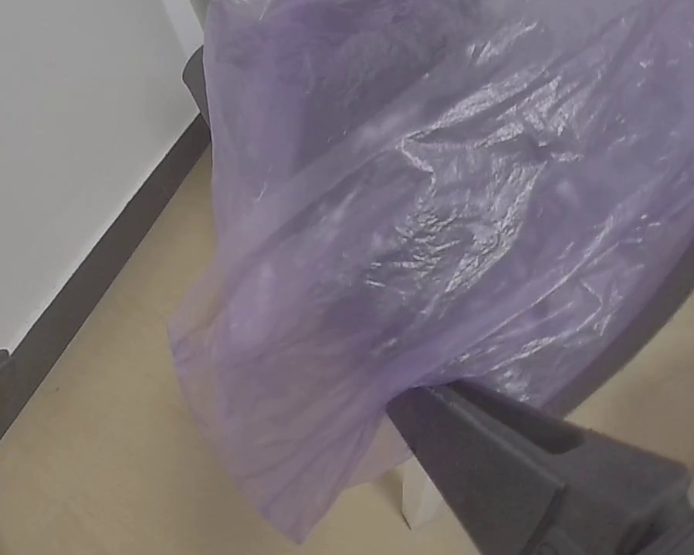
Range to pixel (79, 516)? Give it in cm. about 46.5cm
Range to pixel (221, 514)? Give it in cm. about 47.5cm
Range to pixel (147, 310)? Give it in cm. about 68.2cm
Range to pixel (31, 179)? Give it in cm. about 51.0cm
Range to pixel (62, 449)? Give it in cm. about 52.5cm
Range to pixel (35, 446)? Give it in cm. about 52.5cm
